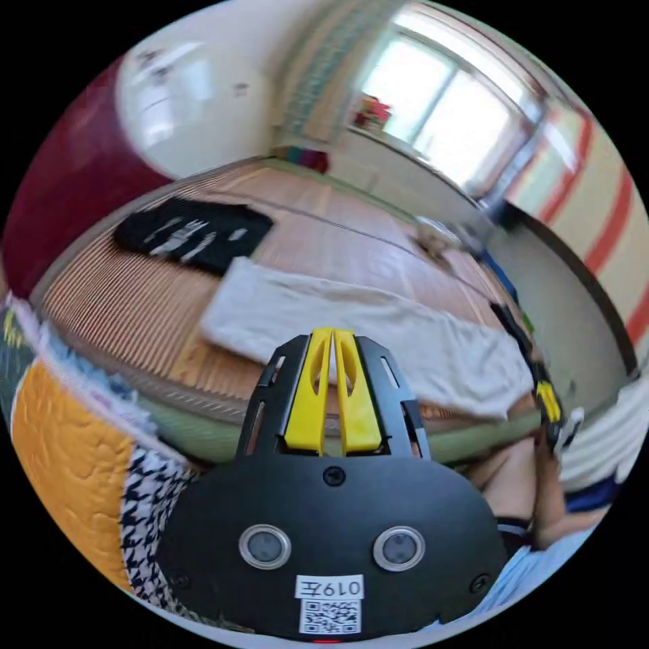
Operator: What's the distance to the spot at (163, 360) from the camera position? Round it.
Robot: 25 centimeters
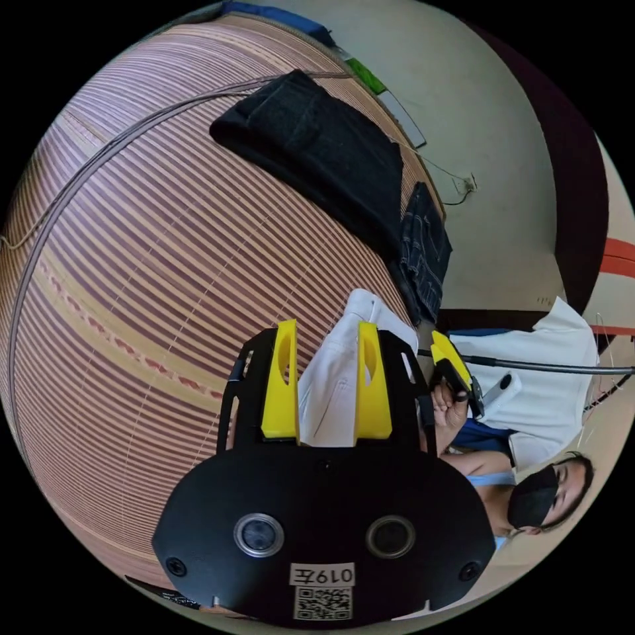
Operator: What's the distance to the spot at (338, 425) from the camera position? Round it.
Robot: 27 centimeters
